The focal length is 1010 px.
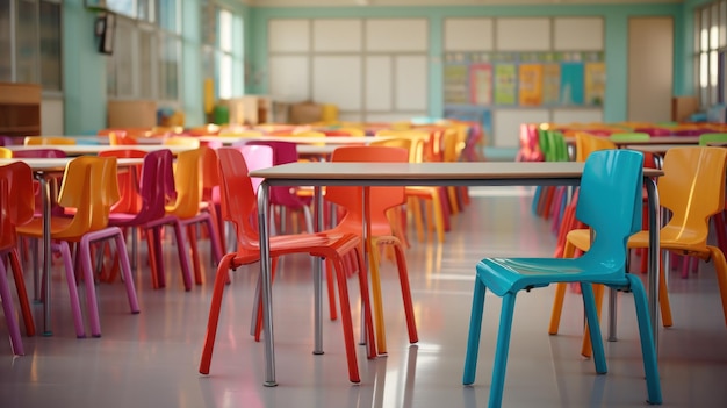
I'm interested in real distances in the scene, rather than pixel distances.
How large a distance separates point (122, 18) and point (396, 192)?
9.83 m

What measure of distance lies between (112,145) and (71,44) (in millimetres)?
5233

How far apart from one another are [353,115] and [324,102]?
2.24 ft

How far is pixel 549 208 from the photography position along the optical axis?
352 inches

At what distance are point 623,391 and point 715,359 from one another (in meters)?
0.65

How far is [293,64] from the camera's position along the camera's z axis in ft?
70.4

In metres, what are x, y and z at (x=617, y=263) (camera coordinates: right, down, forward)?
(0.79, 0.18, 3.13)

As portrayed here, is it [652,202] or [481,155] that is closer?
[652,202]

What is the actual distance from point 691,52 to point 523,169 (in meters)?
17.8

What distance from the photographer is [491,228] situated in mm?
8195

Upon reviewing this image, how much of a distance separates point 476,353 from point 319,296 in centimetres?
73

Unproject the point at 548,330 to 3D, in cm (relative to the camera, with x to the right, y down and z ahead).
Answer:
(78, 53, 425)

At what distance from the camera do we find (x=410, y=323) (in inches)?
159

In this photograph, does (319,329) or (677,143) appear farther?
(677,143)

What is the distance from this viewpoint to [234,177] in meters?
3.72

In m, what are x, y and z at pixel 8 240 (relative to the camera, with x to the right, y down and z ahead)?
(-1.37, 0.14, 3.89)

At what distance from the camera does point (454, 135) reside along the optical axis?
9.70 meters

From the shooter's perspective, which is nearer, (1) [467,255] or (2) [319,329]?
(2) [319,329]

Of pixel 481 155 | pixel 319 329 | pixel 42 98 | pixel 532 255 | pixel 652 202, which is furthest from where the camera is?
pixel 481 155

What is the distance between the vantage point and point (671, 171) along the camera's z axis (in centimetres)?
425

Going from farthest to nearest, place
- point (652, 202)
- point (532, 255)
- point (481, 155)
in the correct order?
point (481, 155) → point (532, 255) → point (652, 202)

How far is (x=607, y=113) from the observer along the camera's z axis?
20844 millimetres

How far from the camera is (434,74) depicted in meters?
21.2
